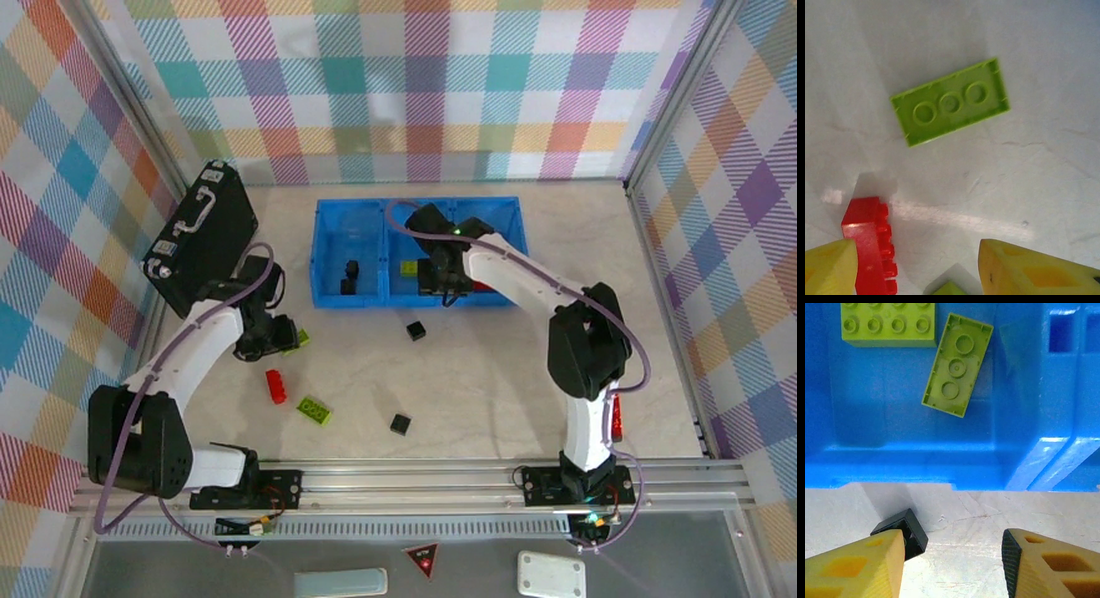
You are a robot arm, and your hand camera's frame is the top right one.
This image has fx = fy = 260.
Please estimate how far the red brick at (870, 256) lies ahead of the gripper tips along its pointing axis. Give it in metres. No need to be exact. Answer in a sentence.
Along the tool axis, the red brick at (870, 256) sits beyond the tool tip by 0.04 metres.

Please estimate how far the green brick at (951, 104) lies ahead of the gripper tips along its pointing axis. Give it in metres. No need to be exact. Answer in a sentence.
Along the tool axis, the green brick at (951, 104) sits beyond the tool tip by 0.08 metres.

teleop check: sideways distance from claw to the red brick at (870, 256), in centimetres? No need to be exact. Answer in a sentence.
The lateral offset of the red brick at (870, 256) from the gripper fingertips is 3 centimetres to the left.

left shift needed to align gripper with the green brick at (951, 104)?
No

